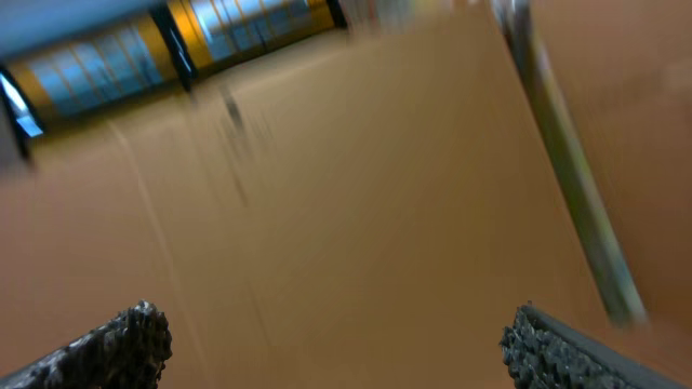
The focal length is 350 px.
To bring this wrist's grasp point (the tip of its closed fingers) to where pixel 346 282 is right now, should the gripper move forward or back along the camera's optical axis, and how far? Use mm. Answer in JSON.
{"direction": "forward", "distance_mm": 626}

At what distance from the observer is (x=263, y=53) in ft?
9.92

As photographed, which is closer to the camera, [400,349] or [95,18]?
[400,349]

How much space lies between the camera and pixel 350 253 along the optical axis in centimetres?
72.4

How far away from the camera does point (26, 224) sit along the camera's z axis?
2.431 feet

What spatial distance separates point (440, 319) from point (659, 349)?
0.37 metres

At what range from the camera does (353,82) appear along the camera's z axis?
2.433ft

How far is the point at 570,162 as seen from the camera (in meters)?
0.72

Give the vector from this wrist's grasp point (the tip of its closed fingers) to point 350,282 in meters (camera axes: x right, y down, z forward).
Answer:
(0.017, 0.149, 0.626)

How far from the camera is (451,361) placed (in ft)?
2.33

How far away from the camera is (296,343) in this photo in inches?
28.13

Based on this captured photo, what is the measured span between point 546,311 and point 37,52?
13.606 ft

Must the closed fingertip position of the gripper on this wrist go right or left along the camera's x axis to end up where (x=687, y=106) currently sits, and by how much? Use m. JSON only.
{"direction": "right", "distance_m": 0.500}

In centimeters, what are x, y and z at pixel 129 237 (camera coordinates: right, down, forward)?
(-45.1, 9.3, 73.5)

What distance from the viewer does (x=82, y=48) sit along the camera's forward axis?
303.7 centimetres

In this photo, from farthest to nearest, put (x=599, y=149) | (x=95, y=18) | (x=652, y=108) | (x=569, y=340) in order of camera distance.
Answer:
(x=95, y=18) → (x=599, y=149) → (x=652, y=108) → (x=569, y=340)

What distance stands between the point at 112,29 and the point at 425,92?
3.38m

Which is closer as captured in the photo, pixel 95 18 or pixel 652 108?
pixel 652 108

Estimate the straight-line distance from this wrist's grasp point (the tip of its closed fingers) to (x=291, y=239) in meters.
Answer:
0.65

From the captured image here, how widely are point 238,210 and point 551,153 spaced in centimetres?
66.5

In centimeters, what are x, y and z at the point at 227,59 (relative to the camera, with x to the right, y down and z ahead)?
(-99.4, -115.1, 301.8)

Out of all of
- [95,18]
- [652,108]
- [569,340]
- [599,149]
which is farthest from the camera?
[95,18]

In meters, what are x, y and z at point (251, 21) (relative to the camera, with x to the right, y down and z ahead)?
(-0.791, -1.492, 3.022)

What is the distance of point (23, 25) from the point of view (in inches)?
106.50

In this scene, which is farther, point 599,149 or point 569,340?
point 599,149

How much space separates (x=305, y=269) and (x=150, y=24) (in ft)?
10.64

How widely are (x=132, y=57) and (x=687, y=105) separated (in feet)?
11.94
